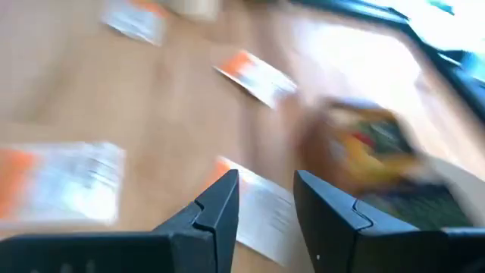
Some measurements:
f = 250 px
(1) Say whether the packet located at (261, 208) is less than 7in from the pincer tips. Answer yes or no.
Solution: yes
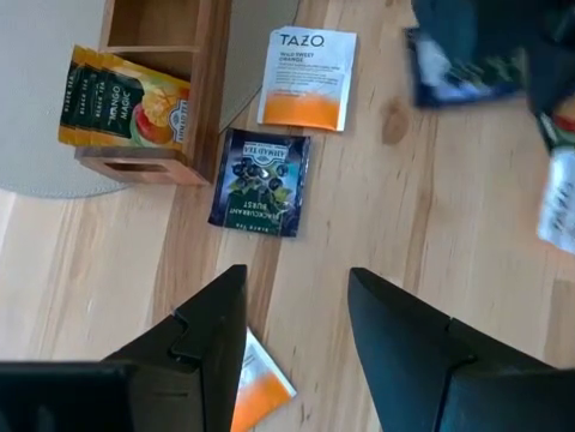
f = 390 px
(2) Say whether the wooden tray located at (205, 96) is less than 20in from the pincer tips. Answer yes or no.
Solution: yes
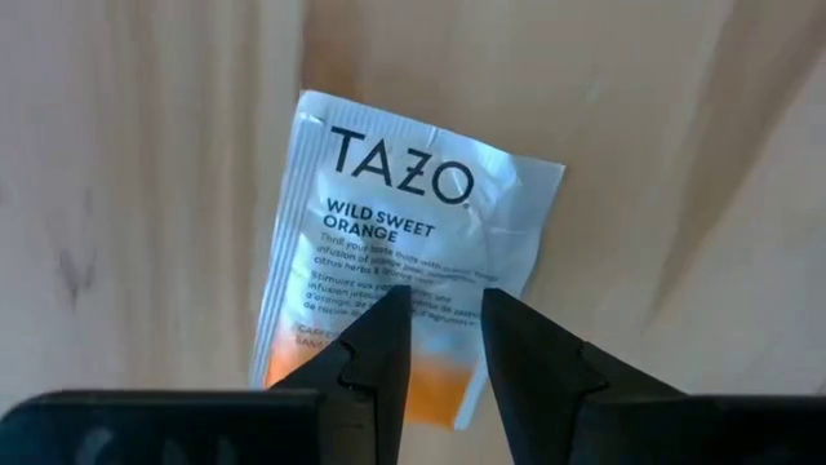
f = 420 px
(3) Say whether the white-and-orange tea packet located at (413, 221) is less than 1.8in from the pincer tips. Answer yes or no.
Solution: yes
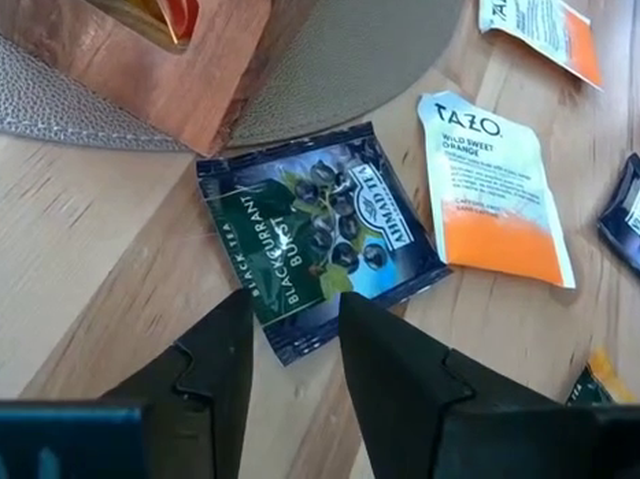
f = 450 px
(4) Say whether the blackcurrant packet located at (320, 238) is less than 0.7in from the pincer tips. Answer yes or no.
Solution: no
